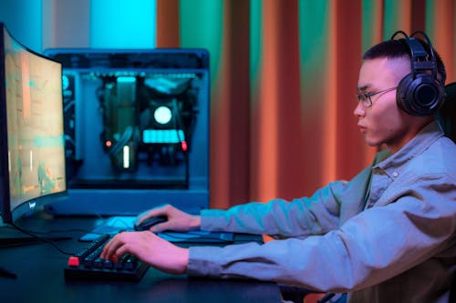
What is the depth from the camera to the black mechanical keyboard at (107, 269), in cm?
74.3
